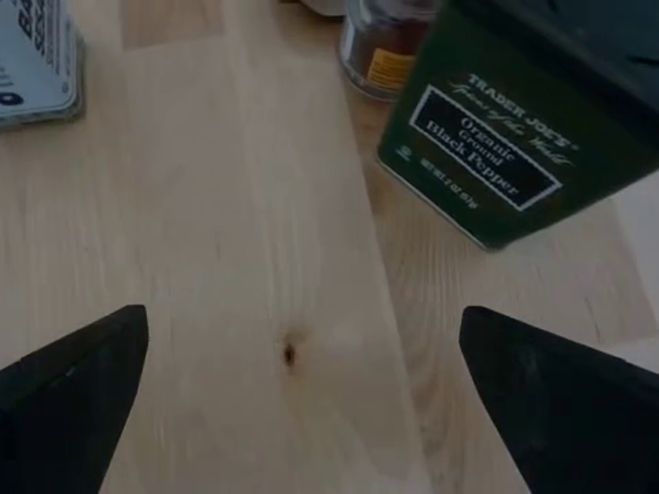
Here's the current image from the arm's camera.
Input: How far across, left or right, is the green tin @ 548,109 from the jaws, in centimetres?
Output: 5.1 centimetres right.
